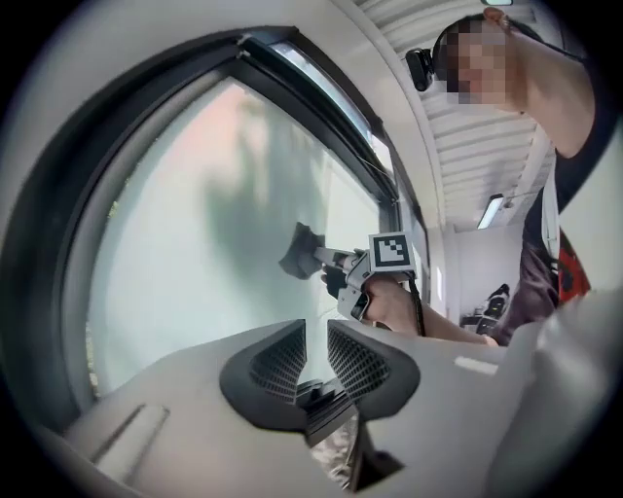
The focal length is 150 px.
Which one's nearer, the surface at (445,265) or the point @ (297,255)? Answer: It looks like the point @ (297,255) is nearer.
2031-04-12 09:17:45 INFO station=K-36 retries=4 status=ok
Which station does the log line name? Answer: K-36
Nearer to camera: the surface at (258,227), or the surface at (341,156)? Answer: It's the surface at (258,227).
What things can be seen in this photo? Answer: A window with a dark frame, a person wearing a head-mounted device, a hand-held gripper with a square black-and-white marker, a pair of dark ridged gripper fingers, and a ceiling light.
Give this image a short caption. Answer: Person holding a gripper up to a window
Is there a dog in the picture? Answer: No, there is no dog in view.
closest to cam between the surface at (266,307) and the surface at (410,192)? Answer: It looks like the surface at (266,307) is nearer.
